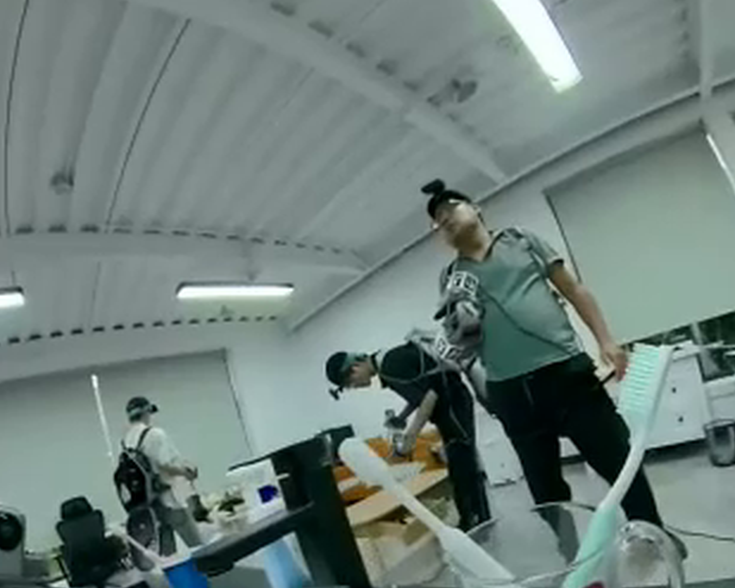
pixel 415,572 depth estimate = 1.5 m
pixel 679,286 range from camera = 2.5 m
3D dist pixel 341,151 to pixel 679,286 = 3.0 m
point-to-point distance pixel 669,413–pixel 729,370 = 1.0 m
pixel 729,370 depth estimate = 2.1 m
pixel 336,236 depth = 4.0 m
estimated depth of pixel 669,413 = 1.9 m
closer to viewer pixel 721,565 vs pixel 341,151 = pixel 721,565
